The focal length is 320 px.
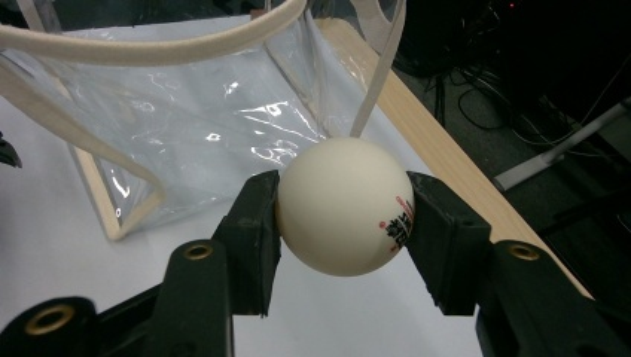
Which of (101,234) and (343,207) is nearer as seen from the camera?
(343,207)

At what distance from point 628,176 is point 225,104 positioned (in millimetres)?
1848

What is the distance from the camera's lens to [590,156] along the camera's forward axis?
1.489m

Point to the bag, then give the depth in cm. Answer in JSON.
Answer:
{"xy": [185, 125], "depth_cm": 33.8}

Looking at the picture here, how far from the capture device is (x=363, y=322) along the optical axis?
27.6 centimetres

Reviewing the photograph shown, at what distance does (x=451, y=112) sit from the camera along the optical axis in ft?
4.877

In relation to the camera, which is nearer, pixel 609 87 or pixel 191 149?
pixel 191 149

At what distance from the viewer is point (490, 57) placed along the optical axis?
177.6 cm

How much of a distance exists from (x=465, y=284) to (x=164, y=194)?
21.7cm

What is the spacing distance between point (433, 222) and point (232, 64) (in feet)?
1.262

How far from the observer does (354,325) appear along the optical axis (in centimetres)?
27.3

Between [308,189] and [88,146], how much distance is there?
0.461ft

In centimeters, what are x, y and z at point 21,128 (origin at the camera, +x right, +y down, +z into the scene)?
(-26.7, -4.5, 29.2)

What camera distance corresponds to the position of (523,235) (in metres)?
0.399

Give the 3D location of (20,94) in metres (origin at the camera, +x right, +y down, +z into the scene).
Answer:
(-0.117, -0.033, 0.127)

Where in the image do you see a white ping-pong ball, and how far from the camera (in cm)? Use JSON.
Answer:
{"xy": [343, 203], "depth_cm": 7.6}

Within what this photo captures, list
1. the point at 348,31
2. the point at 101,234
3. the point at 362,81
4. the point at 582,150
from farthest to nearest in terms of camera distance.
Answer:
the point at 582,150, the point at 348,31, the point at 362,81, the point at 101,234

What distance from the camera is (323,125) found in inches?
15.22

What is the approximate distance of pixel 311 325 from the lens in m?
0.264
